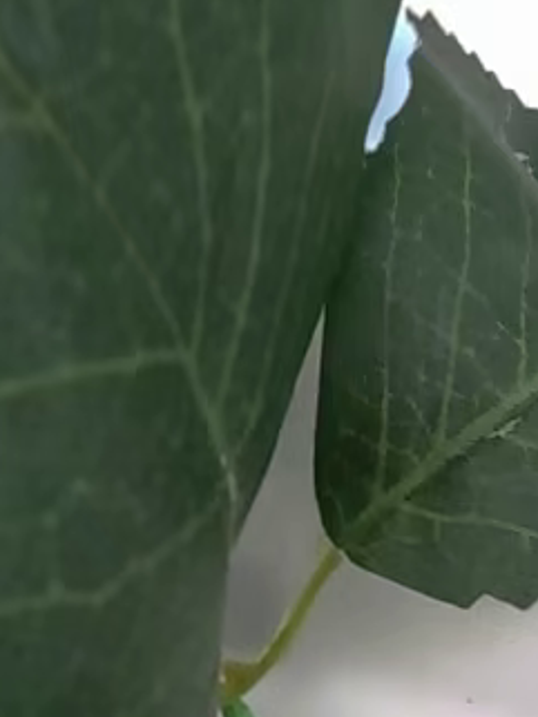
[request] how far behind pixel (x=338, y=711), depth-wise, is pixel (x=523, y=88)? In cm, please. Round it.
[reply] 2 cm.
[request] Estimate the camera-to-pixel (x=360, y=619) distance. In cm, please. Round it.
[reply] 12 cm.
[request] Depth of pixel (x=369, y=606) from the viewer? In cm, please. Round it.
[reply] 12 cm.
